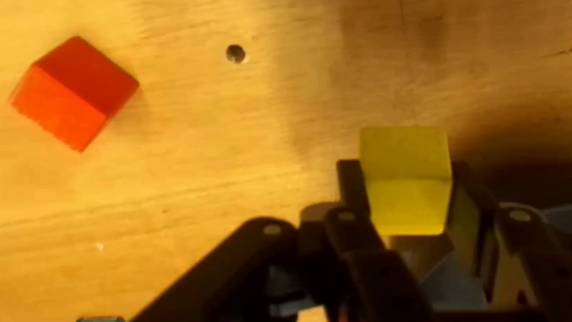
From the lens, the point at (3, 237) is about 32.6 cm away.
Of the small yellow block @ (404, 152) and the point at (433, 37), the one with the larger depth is the point at (433, 37).
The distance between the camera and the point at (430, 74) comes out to 23.1 cm.
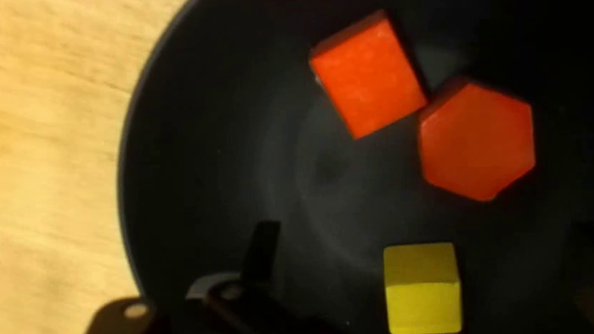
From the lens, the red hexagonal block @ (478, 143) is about 16.8 cm away.
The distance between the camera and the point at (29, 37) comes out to 21.4 cm.
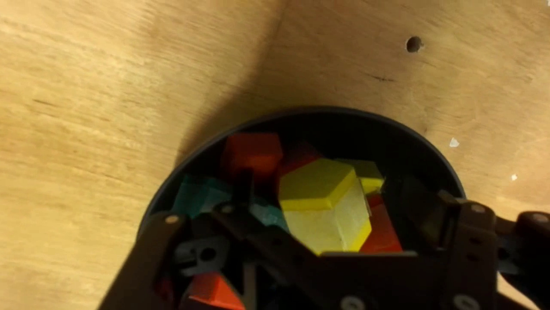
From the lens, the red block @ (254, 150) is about 16.7 cm away.
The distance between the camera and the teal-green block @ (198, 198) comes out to 15.4 cm.
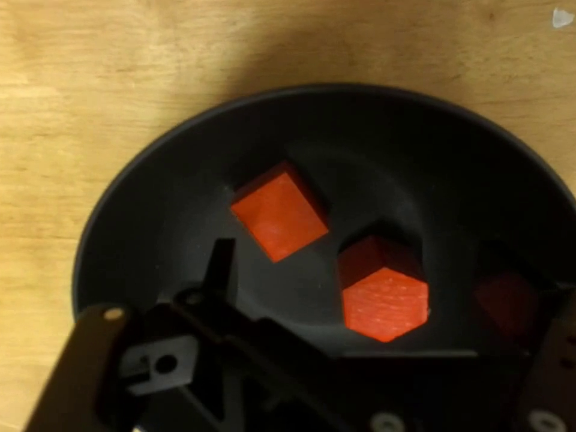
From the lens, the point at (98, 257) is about 14.3 cm away.
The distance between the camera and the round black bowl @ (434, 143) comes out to 15.5 cm.
